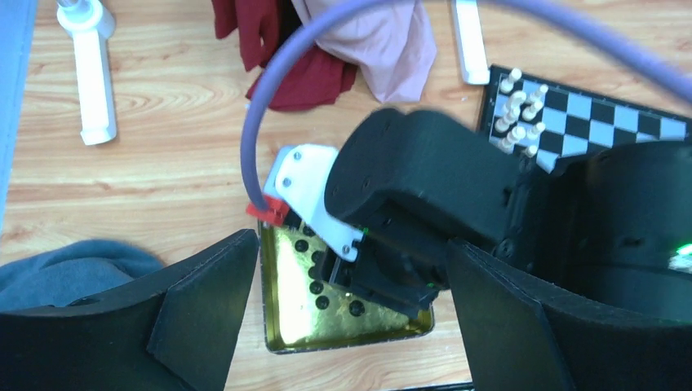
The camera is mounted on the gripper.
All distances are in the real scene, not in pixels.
How far does pixel 192,186 sit from pixel 605,110? Roughly 54.7 centimetres.
So how far is pixel 311,305 from pixel 370,95? Roughly 27.9 centimetres.
At what distance from the camera does pixel 311,305 appear? Roughly 39.6 centimetres.
